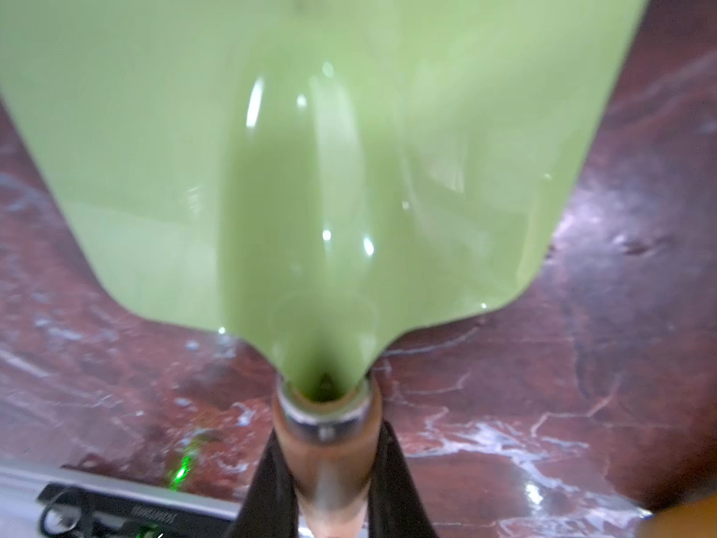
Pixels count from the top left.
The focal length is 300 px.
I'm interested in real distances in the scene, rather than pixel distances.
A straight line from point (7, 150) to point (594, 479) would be 0.183 m long.
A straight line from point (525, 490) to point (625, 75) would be 0.128 m long.
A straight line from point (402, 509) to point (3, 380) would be 0.179 m long.
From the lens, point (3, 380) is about 0.123 m away.
